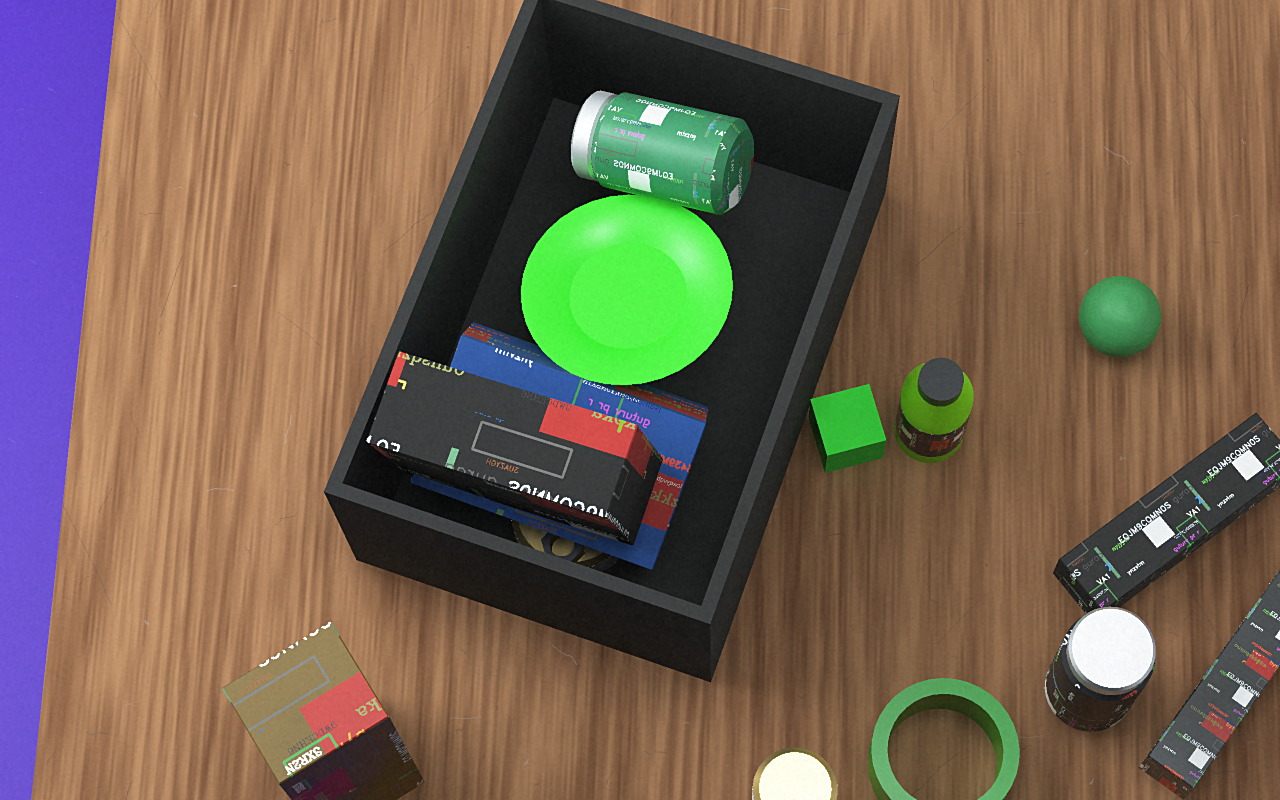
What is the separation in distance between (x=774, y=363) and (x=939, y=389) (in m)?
0.162

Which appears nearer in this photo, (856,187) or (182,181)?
(856,187)

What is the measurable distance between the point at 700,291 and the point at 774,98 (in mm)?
153

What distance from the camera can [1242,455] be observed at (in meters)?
1.916

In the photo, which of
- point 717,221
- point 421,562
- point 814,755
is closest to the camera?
point 814,755

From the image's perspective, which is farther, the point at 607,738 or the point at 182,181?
the point at 182,181

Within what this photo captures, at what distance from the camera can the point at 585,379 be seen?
183.4cm

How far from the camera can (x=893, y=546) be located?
194.3 centimetres

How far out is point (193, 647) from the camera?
1.934 meters

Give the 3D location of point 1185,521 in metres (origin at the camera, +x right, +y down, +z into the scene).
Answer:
(0.369, 0.082, 1.902)

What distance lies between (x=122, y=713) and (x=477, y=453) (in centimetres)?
35.5

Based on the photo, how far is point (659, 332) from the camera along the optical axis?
73.08 inches

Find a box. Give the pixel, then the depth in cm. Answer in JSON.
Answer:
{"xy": [1173, 518], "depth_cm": 190.3}

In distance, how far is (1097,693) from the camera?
1799 mm

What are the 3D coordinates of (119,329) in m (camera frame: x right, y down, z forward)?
(-0.371, -0.050, 2.008)

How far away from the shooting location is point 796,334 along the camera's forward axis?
6.529 feet

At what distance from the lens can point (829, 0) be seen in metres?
2.073

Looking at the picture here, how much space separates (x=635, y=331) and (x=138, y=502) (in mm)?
382
